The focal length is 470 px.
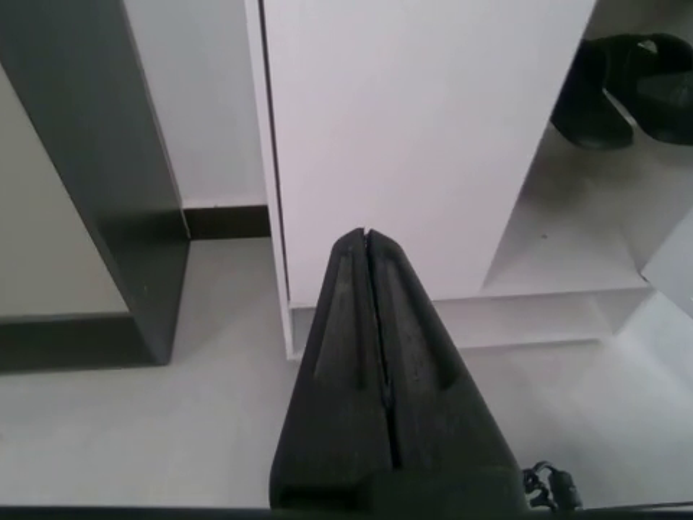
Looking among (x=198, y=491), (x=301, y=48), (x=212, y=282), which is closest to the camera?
(x=301, y=48)

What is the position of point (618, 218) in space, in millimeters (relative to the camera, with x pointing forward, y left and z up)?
(656, -371, 56)

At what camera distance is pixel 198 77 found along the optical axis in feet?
2.040

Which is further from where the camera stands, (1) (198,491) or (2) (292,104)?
(1) (198,491)

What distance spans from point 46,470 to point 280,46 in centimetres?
56.4

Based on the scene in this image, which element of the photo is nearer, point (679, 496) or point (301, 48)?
point (301, 48)

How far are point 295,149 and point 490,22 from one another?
18.0 cm

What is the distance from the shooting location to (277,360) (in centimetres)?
66.9

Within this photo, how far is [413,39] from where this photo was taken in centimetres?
35.2

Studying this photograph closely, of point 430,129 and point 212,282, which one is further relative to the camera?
point 212,282

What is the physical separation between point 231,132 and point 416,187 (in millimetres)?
350

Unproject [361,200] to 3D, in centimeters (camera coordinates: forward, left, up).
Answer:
(46.2, -1.4, 5.8)

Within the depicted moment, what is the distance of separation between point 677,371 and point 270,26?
71.3 centimetres

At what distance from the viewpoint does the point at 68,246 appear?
0.461 m

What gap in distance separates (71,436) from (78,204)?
0.336 metres

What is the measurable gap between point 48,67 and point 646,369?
806mm

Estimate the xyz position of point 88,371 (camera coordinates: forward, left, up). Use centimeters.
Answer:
(64.2, 36.2, -15.7)

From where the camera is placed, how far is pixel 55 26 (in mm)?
388

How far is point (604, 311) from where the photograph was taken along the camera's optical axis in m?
0.696

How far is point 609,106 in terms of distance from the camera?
19.50 inches

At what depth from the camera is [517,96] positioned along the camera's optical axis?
39.8cm

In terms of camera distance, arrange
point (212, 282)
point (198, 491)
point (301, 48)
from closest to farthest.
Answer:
1. point (301, 48)
2. point (198, 491)
3. point (212, 282)

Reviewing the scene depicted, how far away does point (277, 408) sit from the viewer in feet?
2.029
